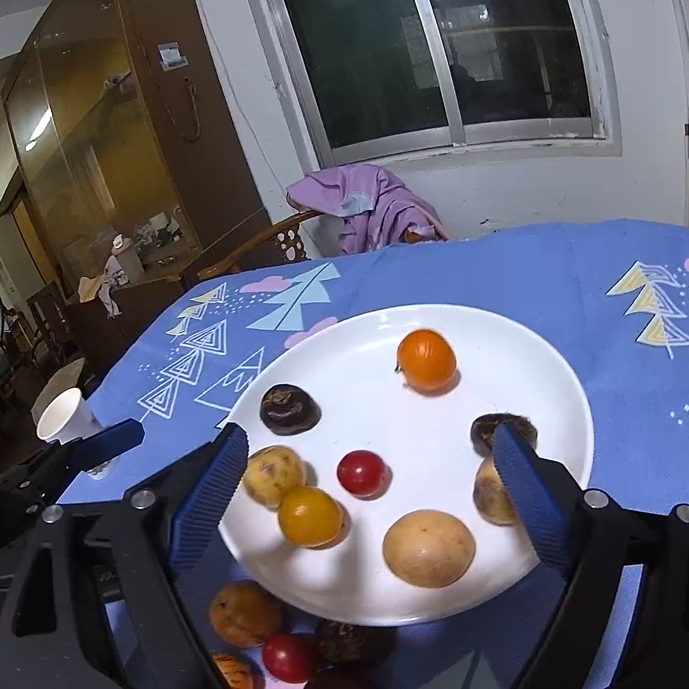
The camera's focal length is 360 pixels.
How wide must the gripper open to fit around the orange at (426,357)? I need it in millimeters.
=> 39 millimeters
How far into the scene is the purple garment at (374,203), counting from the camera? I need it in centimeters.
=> 95.1 centimeters
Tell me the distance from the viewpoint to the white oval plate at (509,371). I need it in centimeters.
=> 25.6 centimeters
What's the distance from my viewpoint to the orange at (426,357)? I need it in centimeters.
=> 24.8 centimeters
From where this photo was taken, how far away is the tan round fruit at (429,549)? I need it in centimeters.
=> 14.6 centimeters
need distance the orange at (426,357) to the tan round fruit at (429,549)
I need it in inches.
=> 5.2 inches
